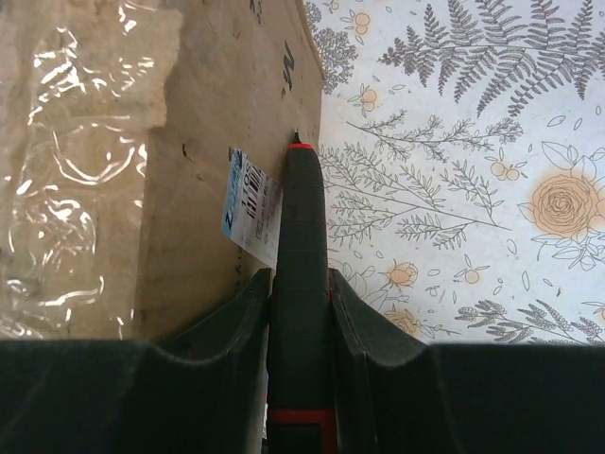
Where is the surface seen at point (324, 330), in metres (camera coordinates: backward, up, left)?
(-0.103, -0.028, -0.006)

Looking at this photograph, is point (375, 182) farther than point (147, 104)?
Yes

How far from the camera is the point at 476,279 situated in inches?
10.09

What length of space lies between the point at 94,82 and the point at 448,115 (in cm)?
24.1

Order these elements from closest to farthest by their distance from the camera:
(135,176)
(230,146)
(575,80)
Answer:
(135,176) < (230,146) < (575,80)

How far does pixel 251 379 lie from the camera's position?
0.290ft

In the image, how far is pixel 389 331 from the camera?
0.086 metres

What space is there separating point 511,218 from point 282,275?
20.4 centimetres

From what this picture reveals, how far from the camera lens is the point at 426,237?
26.4 centimetres

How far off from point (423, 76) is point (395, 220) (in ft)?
0.353

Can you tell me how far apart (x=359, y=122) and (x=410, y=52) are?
0.206 ft

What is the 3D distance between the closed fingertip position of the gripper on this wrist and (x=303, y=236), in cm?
2.7

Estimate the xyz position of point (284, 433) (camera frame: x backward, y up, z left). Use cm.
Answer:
(-8.8, -4.8, 0.4)

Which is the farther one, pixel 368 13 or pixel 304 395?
pixel 368 13

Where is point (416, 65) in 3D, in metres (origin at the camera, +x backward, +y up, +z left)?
(-0.270, 0.121, -0.083)

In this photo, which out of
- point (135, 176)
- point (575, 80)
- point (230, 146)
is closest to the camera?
point (135, 176)

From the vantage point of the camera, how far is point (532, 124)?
25.4 cm

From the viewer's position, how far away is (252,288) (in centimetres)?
12.1

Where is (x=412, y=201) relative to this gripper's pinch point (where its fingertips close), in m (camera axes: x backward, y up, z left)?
(-0.117, 0.040, -0.080)

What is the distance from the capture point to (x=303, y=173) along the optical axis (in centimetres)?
15.8

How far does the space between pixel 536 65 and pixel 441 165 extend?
0.307 feet

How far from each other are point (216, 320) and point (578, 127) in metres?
0.276

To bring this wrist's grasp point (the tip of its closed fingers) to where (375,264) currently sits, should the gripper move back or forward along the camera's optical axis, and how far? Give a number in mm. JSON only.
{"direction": "forward", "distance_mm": 120}

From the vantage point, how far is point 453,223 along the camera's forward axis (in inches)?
10.26

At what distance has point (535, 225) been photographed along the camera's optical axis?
9.87 inches

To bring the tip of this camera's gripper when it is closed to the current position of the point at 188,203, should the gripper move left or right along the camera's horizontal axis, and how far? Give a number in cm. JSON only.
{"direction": "left", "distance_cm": 2.8}
